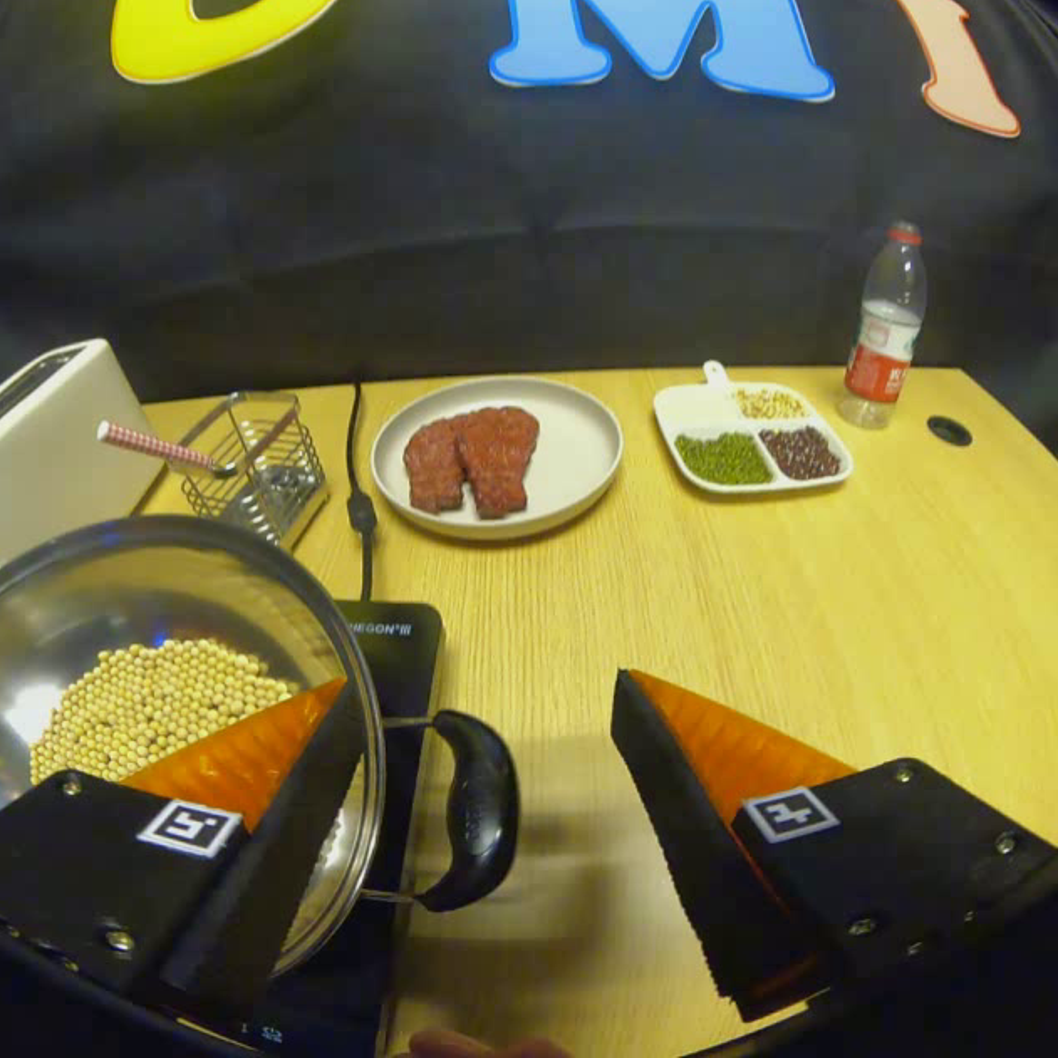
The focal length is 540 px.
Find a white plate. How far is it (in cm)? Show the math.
Pixel: (582, 440)
Edge pixels: (371, 458), (619, 458)
Size in pixels = 619 - 371 = 248 px
True size ≈ 20.6 cm
Depth = focal length × true size / size in pixels = 540 × 20.6 / 248 = 44.9 cm
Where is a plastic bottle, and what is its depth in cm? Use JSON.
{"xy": [896, 289], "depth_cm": 34.9}
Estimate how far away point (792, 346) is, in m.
0.53
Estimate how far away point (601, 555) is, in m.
0.36
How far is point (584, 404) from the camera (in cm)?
48.5
